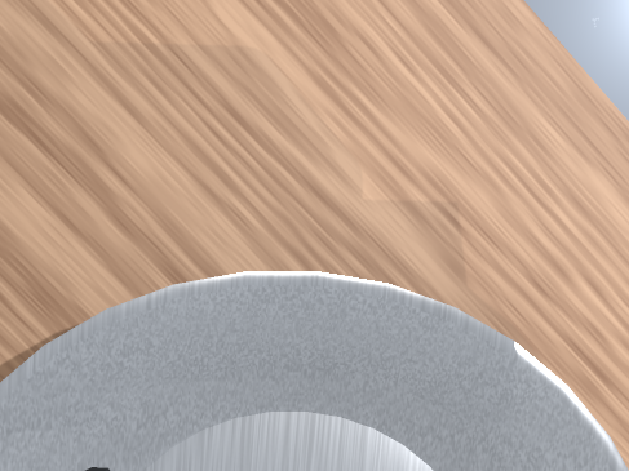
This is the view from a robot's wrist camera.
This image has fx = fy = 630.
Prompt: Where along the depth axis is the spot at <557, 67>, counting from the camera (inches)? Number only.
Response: 6.5

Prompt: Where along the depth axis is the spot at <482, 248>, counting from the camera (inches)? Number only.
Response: 6.7

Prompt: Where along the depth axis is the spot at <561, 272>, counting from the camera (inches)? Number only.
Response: 6.7

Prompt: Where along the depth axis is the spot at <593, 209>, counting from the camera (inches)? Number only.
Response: 6.6

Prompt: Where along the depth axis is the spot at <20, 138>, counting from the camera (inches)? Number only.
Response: 6.6

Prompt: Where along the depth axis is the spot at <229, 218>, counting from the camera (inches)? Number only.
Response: 6.7

